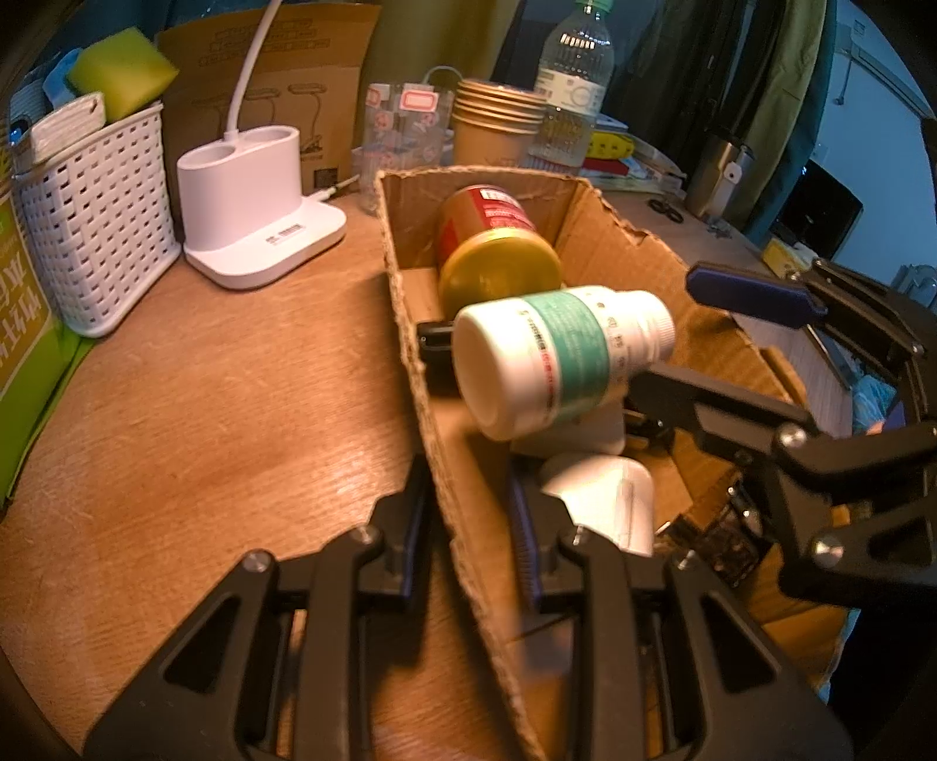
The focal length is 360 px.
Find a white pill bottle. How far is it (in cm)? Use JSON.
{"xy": [538, 360], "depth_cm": 9.2}
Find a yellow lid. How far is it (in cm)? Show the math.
Position in the image: (502, 263)
Opposite edges: (438, 283), (553, 251)
Size in pixels = sqrt((553 - 438)**2 + (283 - 251)**2) = 119 px
True size ~ 5.2 cm
Distance = focal length * true size / size in pixels = 360 * 5.2 / 119 = 15.7 cm
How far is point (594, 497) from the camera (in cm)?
10.8
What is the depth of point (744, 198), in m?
0.771
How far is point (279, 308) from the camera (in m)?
0.170
